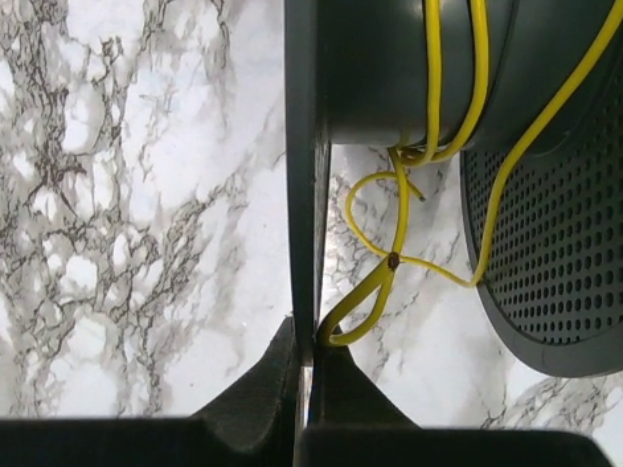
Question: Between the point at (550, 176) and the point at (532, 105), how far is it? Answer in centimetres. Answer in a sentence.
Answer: distance from the point at (532, 105) to the point at (550, 176) is roughly 2.2 centimetres

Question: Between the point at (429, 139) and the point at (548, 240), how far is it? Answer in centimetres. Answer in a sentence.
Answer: distance from the point at (548, 240) to the point at (429, 139) is roughly 4.1 centimetres

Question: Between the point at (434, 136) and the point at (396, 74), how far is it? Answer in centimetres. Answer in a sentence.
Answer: distance from the point at (396, 74) to the point at (434, 136) is roughly 1.9 centimetres

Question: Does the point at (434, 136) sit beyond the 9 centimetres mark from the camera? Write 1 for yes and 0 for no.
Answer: 1

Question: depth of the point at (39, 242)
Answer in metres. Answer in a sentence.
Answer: The point at (39, 242) is at a depth of 0.318 metres.

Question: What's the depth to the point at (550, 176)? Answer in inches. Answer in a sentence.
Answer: From where the picture was taken, the point at (550, 176) is about 5.2 inches away.

